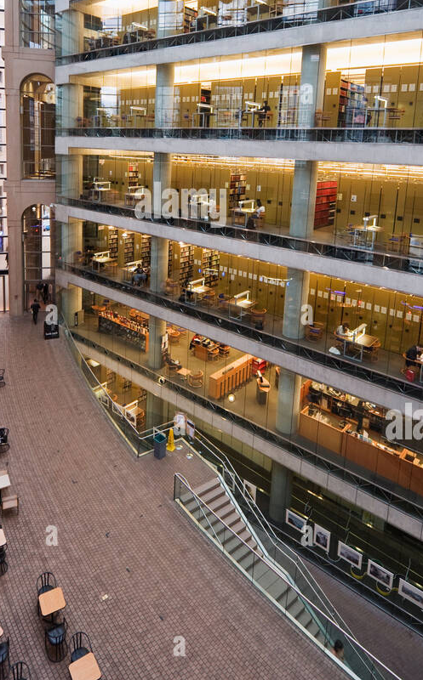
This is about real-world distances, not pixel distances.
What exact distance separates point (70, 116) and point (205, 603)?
18758 millimetres

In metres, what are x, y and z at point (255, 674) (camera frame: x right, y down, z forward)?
(0.70, 5.48, 10.22)

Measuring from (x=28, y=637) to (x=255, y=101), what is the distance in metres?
13.8

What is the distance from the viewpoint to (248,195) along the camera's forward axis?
671 inches

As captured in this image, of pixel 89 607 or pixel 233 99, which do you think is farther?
pixel 233 99

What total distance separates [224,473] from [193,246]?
7.79 metres

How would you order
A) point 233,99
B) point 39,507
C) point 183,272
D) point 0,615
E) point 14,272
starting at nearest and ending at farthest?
point 0,615 < point 39,507 < point 233,99 < point 183,272 < point 14,272

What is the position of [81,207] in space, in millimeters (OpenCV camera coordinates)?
(-5464, -5589, 21530)

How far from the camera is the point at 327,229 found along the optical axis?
49.2 ft

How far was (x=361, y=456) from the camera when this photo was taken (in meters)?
14.3

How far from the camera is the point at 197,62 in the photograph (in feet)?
53.8

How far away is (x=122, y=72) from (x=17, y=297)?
11235 millimetres

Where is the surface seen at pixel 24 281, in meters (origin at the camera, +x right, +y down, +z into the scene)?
(-8.72, -2.79, 24.32)

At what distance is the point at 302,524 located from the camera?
1620 cm

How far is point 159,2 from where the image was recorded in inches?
643

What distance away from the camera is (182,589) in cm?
1157

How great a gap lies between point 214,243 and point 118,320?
6.51m

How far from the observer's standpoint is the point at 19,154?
22.6 m

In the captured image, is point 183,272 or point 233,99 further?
point 183,272

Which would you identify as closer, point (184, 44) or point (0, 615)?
point (0, 615)

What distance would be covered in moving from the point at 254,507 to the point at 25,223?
56.5ft

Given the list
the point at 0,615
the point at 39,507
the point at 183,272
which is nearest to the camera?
the point at 0,615

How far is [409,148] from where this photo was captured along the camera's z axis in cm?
1170
